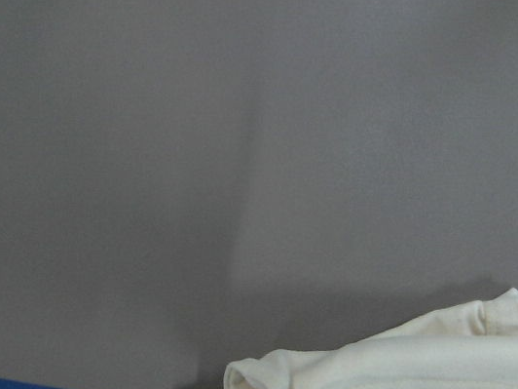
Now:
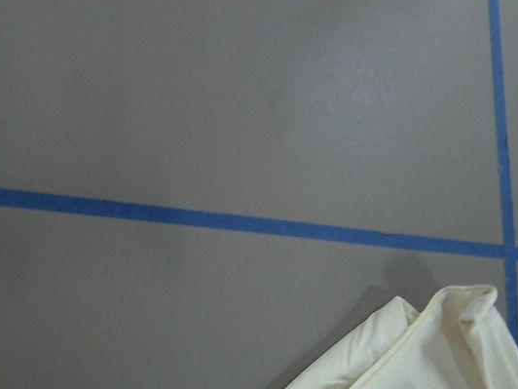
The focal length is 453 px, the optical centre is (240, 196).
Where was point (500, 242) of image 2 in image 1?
out of view
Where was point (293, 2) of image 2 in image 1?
[380, 111]
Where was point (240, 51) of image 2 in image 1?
[298, 181]
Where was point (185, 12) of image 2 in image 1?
[228, 122]
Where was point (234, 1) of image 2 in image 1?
[297, 108]
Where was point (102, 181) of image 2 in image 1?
[87, 372]
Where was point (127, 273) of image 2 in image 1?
out of view
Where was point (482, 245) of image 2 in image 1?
out of view
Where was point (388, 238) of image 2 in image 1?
out of view
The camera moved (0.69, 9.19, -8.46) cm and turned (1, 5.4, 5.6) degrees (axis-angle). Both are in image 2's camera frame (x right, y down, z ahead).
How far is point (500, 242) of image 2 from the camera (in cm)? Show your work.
Same point in image 1: out of view, so can't triangulate
Estimated depth ≈ 31.7 cm
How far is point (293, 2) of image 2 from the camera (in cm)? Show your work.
Same point in image 1: (380, 111)
Lens distortion: small
With the camera's turn undone = (380, 111) rotated by (-1, -5.4, -5.6) degrees = (326, 110)
Parallax in y = 110 − 2 = 108 px
Pixels from centre = 110 − 196 = -86 px
Depth = (focal length × move down − pixels from centre × move ahead) / parallax = (453 × 9.19 − (-86) × (-8.46)) / 108 = (4163.07 − 727.56) / 108 = 3435.51 / 108 = 31.8 cm
